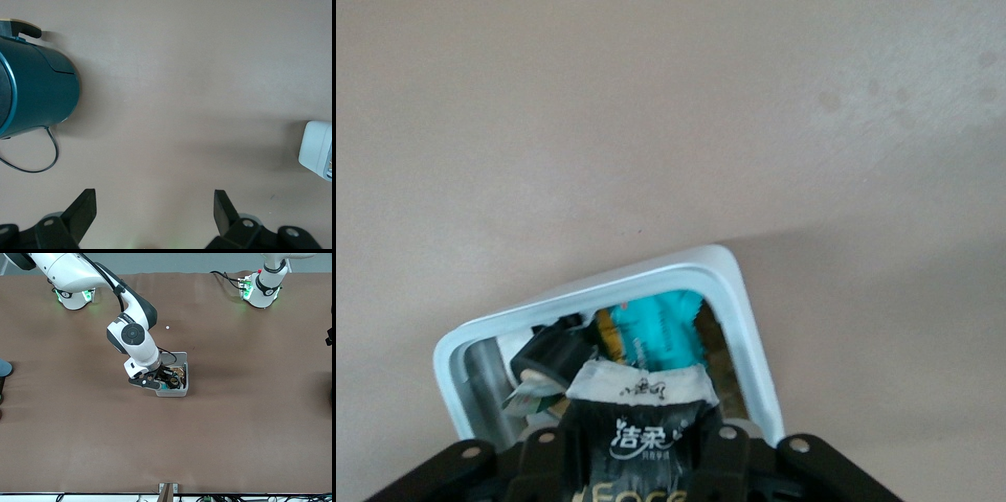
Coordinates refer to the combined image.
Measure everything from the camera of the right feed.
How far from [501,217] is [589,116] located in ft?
0.338

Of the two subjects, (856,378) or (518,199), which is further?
(518,199)

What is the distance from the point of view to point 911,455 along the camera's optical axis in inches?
10.85

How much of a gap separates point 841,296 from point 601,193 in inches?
7.12

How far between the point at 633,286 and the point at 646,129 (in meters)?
0.145

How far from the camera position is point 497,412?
0.725 ft

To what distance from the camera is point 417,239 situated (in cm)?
32.9

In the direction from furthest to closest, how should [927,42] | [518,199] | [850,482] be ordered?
[518,199] > [927,42] > [850,482]

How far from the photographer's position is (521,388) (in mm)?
186

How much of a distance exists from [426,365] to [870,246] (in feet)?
1.196

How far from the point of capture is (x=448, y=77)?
0.304m

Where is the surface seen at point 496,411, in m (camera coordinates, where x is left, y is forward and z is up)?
(0.097, 0.221, -0.087)

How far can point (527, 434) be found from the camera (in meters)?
0.128

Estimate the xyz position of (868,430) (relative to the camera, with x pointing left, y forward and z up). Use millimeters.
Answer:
(-135, 279, -124)

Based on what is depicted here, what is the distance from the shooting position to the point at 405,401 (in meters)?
0.355

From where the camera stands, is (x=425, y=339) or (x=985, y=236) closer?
(x=985, y=236)

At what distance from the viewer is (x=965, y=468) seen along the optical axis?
0.887ft
